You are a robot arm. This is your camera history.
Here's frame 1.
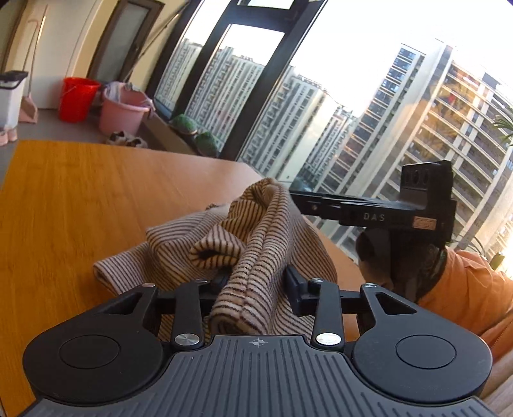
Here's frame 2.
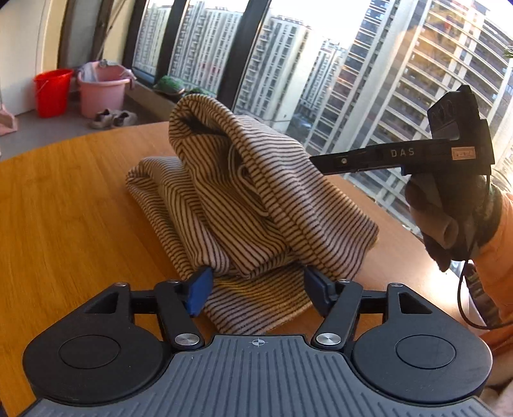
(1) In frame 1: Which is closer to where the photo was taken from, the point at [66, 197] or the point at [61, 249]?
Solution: the point at [61, 249]
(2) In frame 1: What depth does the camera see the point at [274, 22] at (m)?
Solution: 1.042 metres
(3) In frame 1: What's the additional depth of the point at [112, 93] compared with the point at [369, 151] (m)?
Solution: 0.515 metres
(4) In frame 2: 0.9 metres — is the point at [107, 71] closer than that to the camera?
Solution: no
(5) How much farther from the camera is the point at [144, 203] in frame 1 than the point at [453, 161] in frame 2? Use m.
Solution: 0.125 metres
